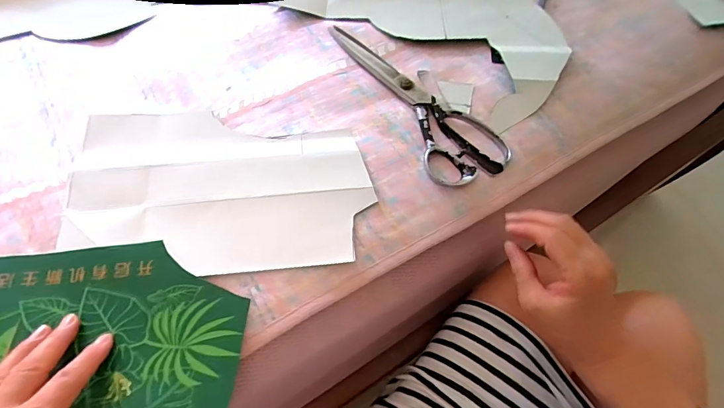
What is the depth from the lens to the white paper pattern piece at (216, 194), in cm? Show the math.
Edges: (76, 160), (373, 204)
Physical size across the view ≈ 28.4 cm
Size in the image = √((373 − 76)² + (204 − 160)²) = 300 px
Focal length ≈ 400 px
Depth = focal length × physical size ÷ size in the image = 400 × 28.4 ÷ 300 = 37.9 cm
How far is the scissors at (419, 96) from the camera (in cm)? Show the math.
Edges: (329, 32), (512, 154)
Physical size across the view ≈ 24.5 cm
Size in the image = √((512 − 329)² + (154 − 32)²) = 220 px
Depth = focal length × physical size ÷ size in the image = 400 × 24.5 ÷ 220 = 44.5 cm
